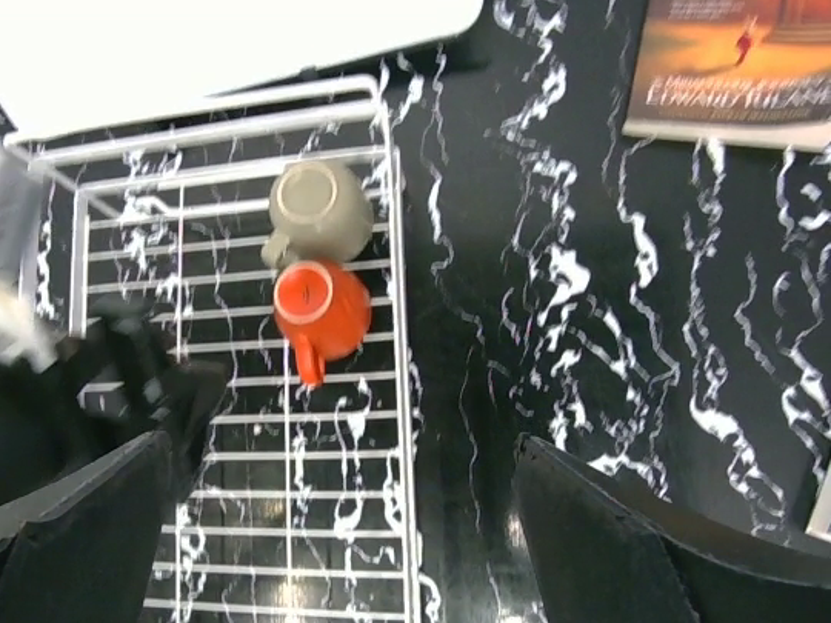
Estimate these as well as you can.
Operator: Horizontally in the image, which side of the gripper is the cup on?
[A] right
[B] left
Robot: B
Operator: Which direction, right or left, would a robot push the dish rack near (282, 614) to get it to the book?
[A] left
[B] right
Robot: B
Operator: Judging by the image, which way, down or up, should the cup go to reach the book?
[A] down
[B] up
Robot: B
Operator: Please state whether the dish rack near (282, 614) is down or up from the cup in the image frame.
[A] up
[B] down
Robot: B
